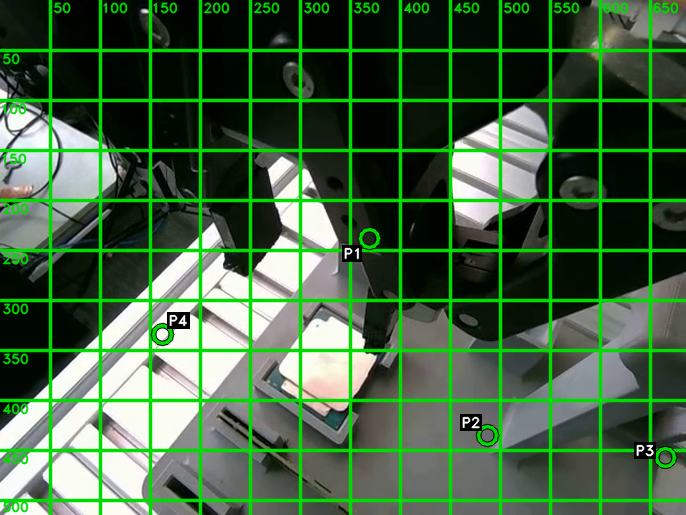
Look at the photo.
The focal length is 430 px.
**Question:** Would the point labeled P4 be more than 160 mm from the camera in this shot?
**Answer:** Yep

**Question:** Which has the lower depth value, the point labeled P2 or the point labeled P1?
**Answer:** The point labeled P1

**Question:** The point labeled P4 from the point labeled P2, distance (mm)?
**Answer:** 198 mm

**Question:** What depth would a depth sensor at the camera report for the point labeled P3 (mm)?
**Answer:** 228 mm

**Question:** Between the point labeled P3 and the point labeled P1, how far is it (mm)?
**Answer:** 245 mm

